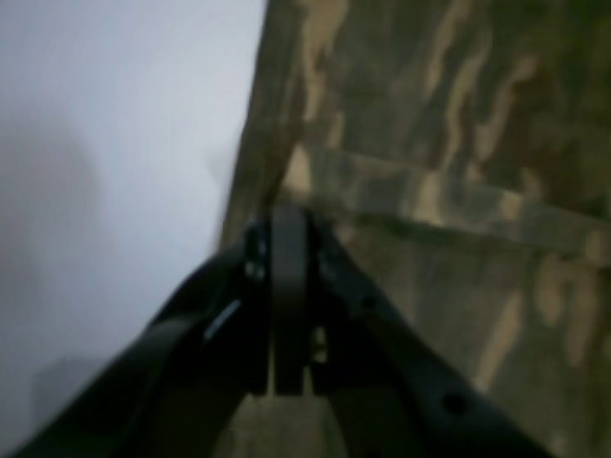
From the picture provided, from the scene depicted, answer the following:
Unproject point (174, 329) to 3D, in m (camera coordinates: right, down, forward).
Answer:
(-0.022, 0.017, 0.073)

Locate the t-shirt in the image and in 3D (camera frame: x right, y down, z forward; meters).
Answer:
(529, 206), at (0.087, -0.009, 0.179)

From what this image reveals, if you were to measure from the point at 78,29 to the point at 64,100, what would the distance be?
1.30 inches

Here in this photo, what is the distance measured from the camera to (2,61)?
204mm

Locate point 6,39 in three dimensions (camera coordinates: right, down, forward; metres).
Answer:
(-0.140, -0.088, 0.205)

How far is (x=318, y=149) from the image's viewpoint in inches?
6.85

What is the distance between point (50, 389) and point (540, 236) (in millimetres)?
218

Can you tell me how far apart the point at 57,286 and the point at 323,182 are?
0.13 metres

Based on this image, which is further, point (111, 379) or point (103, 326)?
point (103, 326)

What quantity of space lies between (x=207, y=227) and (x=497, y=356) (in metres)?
0.13

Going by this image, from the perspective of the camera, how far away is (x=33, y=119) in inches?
7.92

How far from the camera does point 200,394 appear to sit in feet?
0.25

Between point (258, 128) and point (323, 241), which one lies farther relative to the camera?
point (258, 128)

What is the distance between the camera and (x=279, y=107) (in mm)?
194

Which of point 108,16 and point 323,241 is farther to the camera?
point 108,16

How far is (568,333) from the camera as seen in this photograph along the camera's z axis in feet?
0.59

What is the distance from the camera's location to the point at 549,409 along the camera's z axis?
0.18 metres

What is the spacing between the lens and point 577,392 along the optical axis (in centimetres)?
17.8
